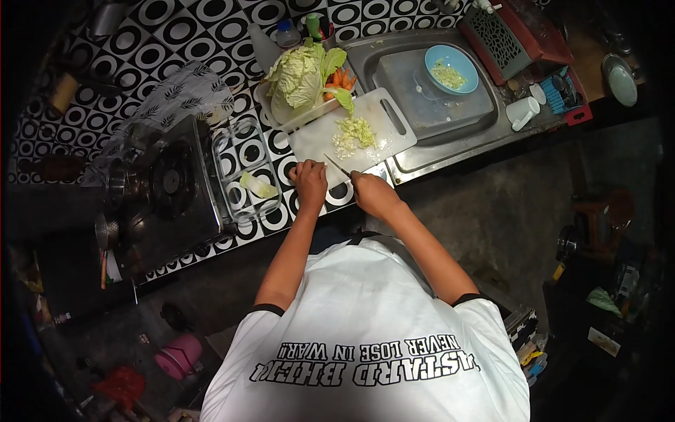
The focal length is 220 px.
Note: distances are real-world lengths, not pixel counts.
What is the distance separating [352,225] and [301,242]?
938 mm

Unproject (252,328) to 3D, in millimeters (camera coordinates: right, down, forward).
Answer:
(-130, 177, 277)

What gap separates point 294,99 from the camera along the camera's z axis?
42.0 cm

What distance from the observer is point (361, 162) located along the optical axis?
1.897ft

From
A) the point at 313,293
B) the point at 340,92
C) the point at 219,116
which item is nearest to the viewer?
the point at 313,293

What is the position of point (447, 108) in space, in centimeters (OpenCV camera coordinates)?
(32.2, -30.7, 53.3)

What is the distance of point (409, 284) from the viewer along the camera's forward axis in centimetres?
32.2

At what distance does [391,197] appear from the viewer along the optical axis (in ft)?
1.34

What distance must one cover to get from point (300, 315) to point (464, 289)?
0.28 m

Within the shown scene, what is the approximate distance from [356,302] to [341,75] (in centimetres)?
53.0

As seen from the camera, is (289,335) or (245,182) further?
(245,182)

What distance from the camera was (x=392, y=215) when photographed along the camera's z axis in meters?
0.40

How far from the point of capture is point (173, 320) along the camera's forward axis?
1418 mm

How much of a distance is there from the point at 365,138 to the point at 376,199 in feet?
0.75

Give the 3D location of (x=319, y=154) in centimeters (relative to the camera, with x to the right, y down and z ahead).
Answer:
(-5.1, -15.9, 58.5)

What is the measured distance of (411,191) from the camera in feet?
4.54

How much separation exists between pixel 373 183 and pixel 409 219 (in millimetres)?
98

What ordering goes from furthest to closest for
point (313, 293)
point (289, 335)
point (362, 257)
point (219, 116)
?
1. point (219, 116)
2. point (362, 257)
3. point (313, 293)
4. point (289, 335)

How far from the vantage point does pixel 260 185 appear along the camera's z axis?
592mm

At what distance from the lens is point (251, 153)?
59.3 centimetres

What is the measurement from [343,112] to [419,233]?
1.301 feet

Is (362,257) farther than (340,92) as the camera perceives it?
No

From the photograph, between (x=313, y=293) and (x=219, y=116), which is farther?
(x=219, y=116)
